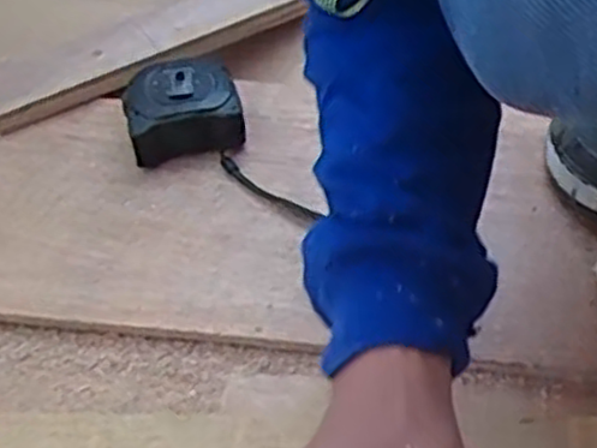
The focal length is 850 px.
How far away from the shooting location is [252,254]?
0.572 m

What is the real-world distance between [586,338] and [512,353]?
4.8cm

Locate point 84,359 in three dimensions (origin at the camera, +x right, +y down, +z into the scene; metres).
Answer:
(-0.133, 0.085, 0.529)

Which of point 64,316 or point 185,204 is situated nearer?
point 64,316

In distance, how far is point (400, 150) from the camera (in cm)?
37.2

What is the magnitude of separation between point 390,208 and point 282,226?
24.4 centimetres

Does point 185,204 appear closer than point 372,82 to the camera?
No

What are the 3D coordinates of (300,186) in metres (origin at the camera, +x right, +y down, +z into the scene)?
(0.002, -0.027, 0.617)

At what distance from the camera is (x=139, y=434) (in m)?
0.461

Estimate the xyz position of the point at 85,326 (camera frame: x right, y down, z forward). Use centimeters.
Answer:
(-13.6, 6.5, 54.4)

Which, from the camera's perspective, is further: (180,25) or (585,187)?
(180,25)

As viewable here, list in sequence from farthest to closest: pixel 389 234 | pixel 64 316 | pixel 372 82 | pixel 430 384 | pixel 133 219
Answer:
1. pixel 133 219
2. pixel 64 316
3. pixel 372 82
4. pixel 389 234
5. pixel 430 384

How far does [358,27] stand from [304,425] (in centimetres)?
21.5

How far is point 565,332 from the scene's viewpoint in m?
0.516

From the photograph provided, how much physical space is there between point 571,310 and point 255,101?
30.5 cm

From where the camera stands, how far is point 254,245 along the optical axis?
1.902 feet

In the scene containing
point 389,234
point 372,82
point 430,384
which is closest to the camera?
point 430,384

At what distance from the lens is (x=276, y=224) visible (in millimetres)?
590

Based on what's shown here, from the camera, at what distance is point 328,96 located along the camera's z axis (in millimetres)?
407

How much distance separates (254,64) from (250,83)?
3.0cm

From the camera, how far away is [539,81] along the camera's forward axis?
9.89 inches

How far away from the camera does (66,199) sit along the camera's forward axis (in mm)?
622

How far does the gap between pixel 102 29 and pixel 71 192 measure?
0.588 ft
